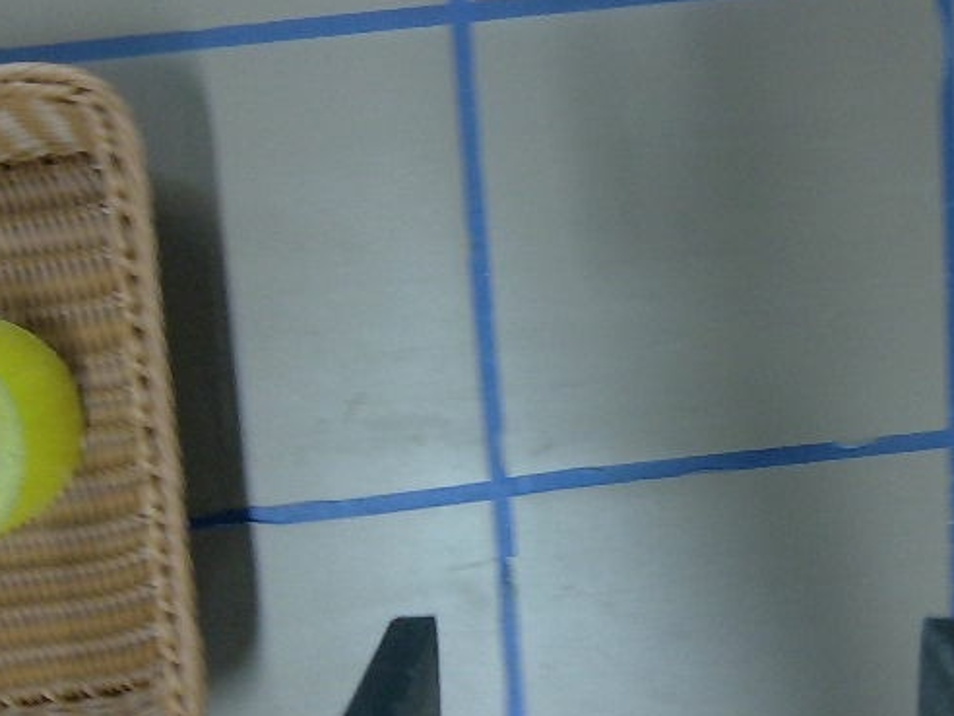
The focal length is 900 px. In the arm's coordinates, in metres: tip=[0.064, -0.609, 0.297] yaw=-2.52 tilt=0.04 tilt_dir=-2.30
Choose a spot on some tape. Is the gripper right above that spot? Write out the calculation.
Tape: at (28, 390)
Going straight down, the gripper lands at: (604, 379)
Offset right in the picture ≈ -0.263 m
Offset up in the picture ≈ 0.007 m
Picture right, in the arm's axes = (cos(yaw), sin(yaw)) = (cos(-2.52), sin(-2.52)) = (-0.813, -0.582)
Picture up, in the arm's axes = (-sin(yaw), cos(yaw)) = (0.582, -0.813)
Move = offset right × picture right + offset up × picture up = -0.263 × (-0.813, -0.582) + 0.007 × (0.582, -0.813) = (0.218, 0.147) m
Goal = tip + move = (0.064, -0.609) + (0.218, 0.147) = (0.282, -0.462) m
Distance to move = √(0.218² + 0.147²) = 0.263 m
Lined up (within 0.02 m)? 0.263 ≥ 0.02, so no
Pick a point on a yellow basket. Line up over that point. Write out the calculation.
Yellow basket: at (88, 633)
Going straight down, the gripper lands at: (604, 379)
Offset right in the picture ≈ -0.266 m
Offset up in the picture ≈ -0.124 m
Picture right, in the arm's axes = (cos(yaw), sin(yaw)) = (cos(-2.52), sin(-2.52)) = (-0.813, -0.582)
Picture up, in the arm's axes = (-sin(yaw), cos(yaw)) = (0.582, -0.813)
Move = offset right × picture right + offset up × picture up = -0.266 × (-0.813, -0.582) + (-0.124) × (0.582, -0.813) = (0.144, 0.256) m
Goal = tip + move = (0.064, -0.609) + (0.144, 0.256) = (0.208, -0.353) m
Distance to move = √(0.144² + 0.256²) = 0.294 m
Lined up before the move (within 0.02 m)? 0.294 ≥ 0.02, so no
